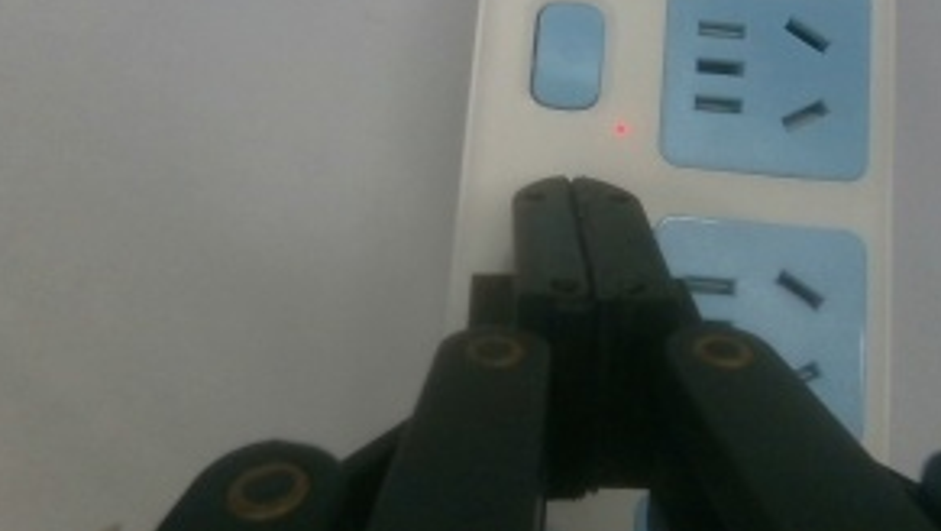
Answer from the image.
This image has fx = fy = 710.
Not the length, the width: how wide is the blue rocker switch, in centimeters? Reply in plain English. The blue rocker switch has a width of 1.1 cm.
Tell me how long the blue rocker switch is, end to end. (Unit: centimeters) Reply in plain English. Measured along its longest side, the blue rocker switch is about 1.8 cm.
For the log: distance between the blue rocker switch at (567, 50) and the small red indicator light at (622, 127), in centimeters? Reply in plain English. The segment joining the blue rocker switch and the small red indicator light has a length of 1.6 cm.
